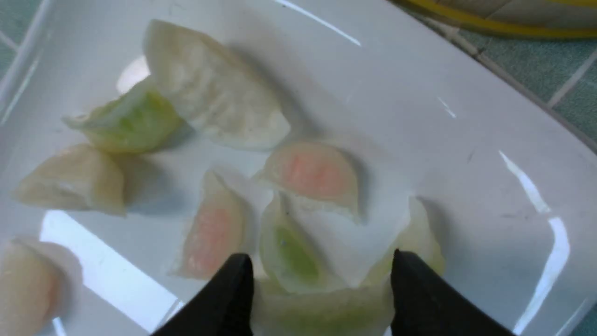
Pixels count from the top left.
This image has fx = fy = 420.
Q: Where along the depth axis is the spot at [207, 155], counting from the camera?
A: The depth is 17.3 cm.
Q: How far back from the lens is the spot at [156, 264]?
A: The spot at [156, 264] sits about 18.4 cm away.
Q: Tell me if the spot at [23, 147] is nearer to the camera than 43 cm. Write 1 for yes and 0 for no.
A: 1
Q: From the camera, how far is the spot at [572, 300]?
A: It's 17.2 cm away.
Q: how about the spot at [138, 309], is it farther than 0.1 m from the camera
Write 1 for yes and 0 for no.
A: 1
